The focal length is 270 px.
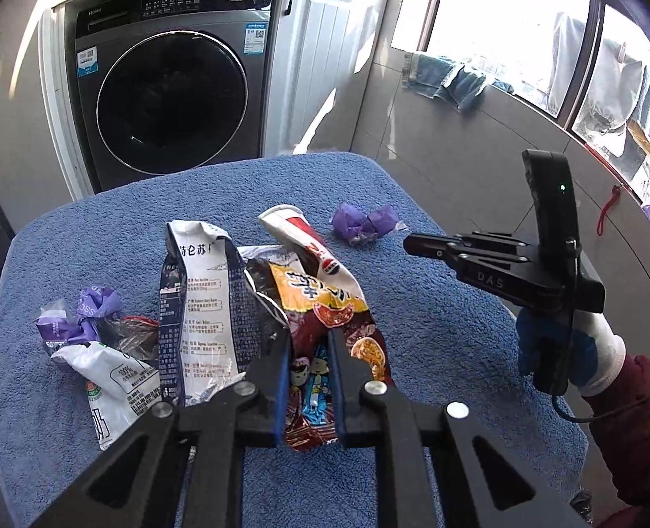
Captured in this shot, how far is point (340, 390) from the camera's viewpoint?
0.080 metres

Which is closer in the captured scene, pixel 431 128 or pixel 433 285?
pixel 433 285

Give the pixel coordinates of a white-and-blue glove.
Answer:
[578,352]

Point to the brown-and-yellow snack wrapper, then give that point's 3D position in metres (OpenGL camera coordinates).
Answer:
[326, 317], at (0.001, -0.025, -0.126)

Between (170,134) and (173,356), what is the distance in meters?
0.801

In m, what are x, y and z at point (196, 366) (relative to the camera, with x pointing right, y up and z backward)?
(-0.068, -0.055, -0.127)

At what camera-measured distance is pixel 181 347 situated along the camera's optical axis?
13.0 centimetres

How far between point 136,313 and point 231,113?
756 millimetres

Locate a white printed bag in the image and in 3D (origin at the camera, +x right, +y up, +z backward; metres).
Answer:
(111, 387), at (-0.130, -0.077, -0.115)

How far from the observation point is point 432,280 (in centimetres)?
27.8

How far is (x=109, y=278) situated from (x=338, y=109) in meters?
1.006

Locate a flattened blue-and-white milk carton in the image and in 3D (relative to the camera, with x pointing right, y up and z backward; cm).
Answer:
[198,303], at (-7.3, -2.3, -14.5)

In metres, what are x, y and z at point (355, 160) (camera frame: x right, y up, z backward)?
(0.050, 0.168, -0.417)

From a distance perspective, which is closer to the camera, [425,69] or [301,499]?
[301,499]

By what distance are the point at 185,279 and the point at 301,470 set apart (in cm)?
14.6

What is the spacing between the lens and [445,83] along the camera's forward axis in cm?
58.3

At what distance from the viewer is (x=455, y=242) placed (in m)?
0.213

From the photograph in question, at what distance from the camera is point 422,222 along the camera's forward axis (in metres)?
0.342

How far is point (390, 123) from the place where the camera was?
884mm

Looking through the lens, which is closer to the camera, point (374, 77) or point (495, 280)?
point (495, 280)

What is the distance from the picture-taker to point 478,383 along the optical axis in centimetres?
20.5
